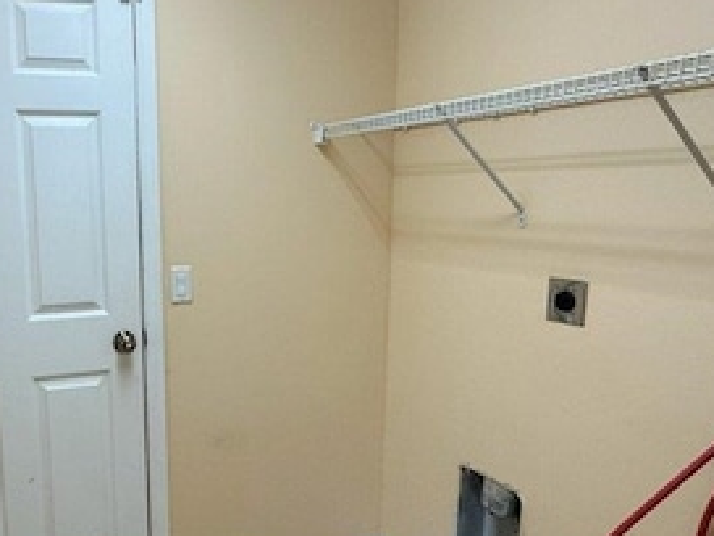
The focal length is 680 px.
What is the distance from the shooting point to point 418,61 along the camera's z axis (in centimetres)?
241

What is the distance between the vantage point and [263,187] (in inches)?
89.3

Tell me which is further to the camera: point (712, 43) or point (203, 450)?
point (203, 450)

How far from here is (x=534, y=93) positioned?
5.26 feet

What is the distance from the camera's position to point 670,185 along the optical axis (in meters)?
1.73

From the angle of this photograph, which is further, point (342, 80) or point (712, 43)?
point (342, 80)

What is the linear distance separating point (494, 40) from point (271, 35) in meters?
0.66

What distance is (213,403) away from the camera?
88.4 inches

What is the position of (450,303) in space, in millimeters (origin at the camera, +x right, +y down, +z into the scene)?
(262, 121, 2327)

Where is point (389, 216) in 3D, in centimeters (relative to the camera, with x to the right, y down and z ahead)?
(8, -18, 255)

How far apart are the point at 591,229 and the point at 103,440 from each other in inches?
59.5

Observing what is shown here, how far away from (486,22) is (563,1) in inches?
10.1

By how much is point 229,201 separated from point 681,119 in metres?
1.19

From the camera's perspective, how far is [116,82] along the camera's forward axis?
195 centimetres

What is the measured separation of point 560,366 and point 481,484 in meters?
0.57

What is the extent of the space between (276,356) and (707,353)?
3.98ft

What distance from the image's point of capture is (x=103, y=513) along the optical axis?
6.78ft

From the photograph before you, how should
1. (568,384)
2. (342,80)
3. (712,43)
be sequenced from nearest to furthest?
(712,43) < (568,384) < (342,80)

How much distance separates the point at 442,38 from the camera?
2.32m

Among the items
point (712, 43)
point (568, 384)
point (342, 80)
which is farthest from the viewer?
point (342, 80)

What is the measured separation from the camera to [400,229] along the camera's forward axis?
8.27 ft

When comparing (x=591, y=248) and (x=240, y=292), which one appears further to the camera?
(x=240, y=292)

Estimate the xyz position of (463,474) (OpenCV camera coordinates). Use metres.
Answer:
(0.31, 0.67, 2.32)
